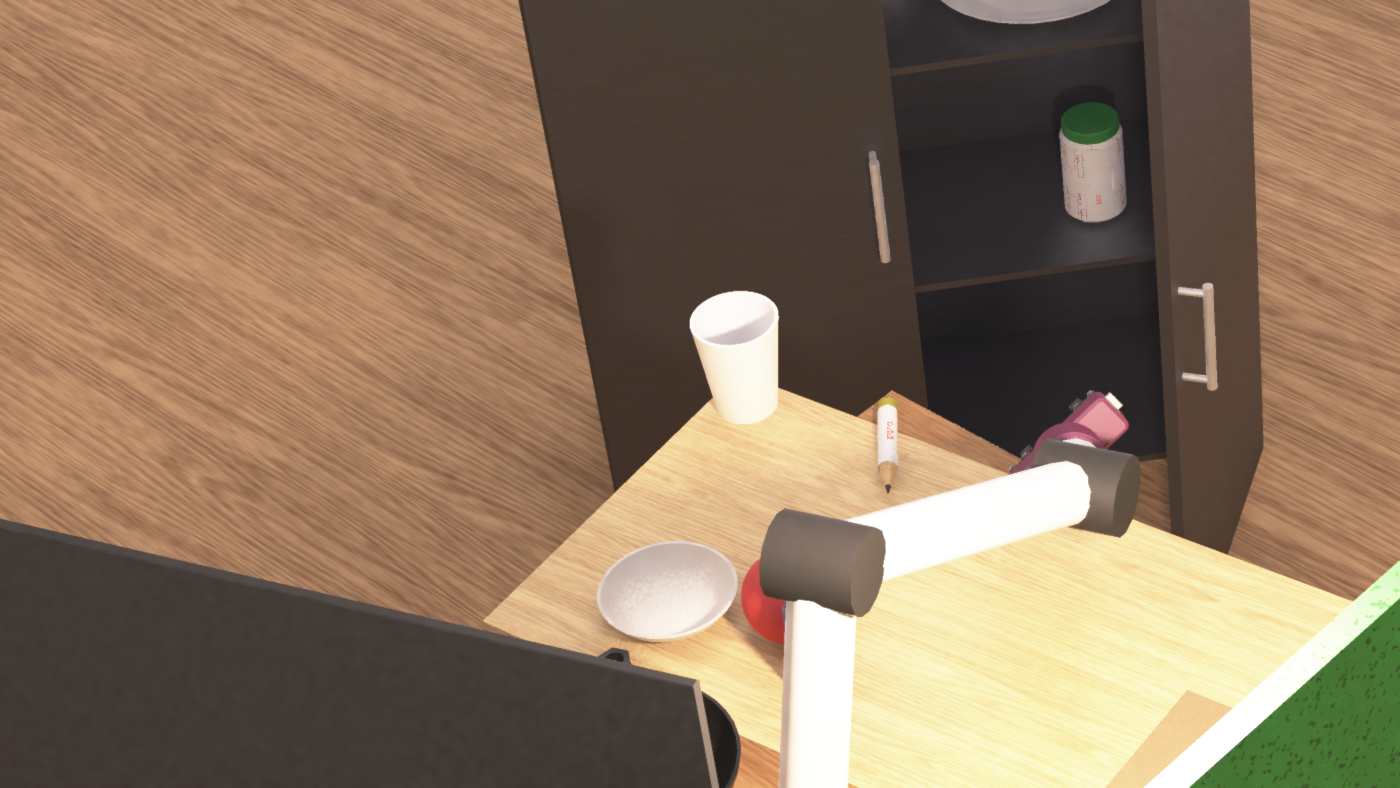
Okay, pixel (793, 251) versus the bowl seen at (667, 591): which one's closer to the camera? bowl seen at (667, 591)
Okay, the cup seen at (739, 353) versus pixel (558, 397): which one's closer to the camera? cup seen at (739, 353)
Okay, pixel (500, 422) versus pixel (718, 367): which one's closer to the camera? pixel (718, 367)
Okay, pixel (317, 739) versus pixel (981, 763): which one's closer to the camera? pixel (317, 739)
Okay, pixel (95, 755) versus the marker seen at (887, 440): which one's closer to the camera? pixel (95, 755)
